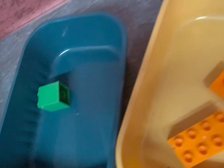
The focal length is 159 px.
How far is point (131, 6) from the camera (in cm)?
27.7
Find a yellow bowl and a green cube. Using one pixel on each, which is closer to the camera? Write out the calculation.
Yellow bowl: pixel (153, 71), depth ~ 19.2 cm
Green cube: pixel (54, 96), depth ~ 23.8 cm
Comparison: 19.2 < 23.8
Answer: yellow bowl
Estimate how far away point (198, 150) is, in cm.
16.1
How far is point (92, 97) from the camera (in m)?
0.248
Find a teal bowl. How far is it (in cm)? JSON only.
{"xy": [76, 25], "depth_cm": 23.9}
